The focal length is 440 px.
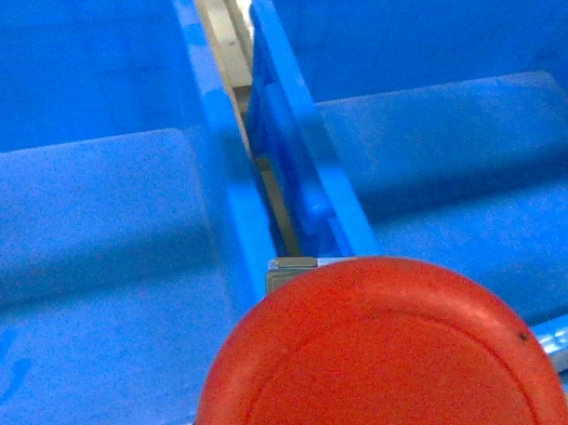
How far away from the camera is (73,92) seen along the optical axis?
370mm

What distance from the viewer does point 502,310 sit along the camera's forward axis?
67mm

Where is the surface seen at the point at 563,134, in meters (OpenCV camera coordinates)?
(0.329, -0.092, 0.511)

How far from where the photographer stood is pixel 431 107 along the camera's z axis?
0.505 meters

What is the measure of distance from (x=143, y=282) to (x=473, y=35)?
16.18 inches

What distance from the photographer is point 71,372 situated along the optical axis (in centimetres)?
32.3

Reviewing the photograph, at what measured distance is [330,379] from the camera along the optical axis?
0.217 feet

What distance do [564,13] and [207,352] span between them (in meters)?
0.507

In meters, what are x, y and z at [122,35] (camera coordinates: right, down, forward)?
(-0.120, -0.133, 0.338)

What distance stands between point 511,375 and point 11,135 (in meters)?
0.434

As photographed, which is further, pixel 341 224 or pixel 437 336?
pixel 341 224

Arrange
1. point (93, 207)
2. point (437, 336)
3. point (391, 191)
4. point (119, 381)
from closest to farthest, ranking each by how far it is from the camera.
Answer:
point (437, 336) < point (119, 381) < point (93, 207) < point (391, 191)

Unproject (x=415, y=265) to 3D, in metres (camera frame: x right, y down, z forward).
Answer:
(0.022, 0.009, 0.073)

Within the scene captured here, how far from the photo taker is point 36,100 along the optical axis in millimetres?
366

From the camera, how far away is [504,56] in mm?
513

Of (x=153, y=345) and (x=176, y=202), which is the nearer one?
(x=153, y=345)

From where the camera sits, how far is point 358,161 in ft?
1.493

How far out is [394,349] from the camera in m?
0.066

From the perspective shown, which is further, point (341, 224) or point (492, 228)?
point (492, 228)

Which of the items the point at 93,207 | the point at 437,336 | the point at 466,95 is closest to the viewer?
the point at 437,336

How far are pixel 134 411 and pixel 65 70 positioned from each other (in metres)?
0.264

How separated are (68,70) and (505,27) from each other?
429 millimetres
